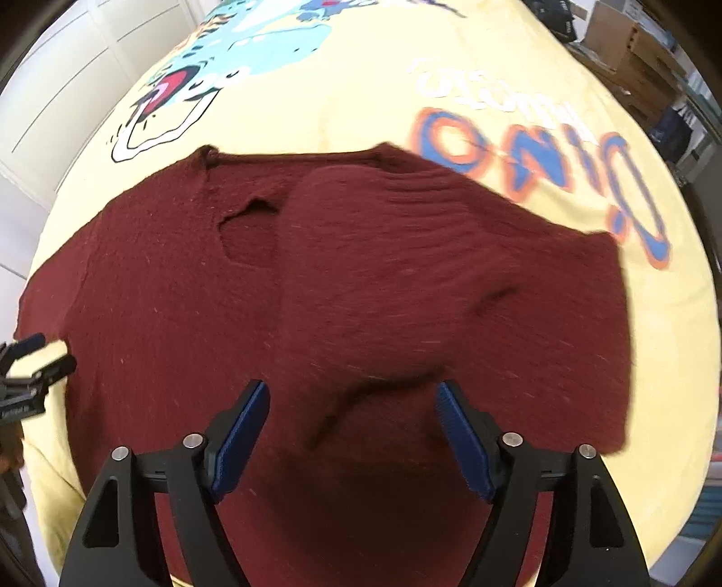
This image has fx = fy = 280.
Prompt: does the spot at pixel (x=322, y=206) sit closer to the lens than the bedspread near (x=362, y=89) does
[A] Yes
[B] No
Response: A

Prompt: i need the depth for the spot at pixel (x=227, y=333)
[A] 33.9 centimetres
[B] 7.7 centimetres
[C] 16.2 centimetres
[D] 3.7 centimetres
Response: C

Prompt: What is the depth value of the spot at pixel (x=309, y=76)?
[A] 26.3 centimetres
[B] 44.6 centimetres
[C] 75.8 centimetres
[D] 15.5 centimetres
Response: A

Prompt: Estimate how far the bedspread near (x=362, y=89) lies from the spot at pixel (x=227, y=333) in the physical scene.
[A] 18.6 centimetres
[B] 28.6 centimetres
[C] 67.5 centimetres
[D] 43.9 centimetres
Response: B

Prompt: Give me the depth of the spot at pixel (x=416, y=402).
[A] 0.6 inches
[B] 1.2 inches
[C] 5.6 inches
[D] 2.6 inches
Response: C

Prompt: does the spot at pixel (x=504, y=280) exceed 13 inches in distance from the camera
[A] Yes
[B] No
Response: B

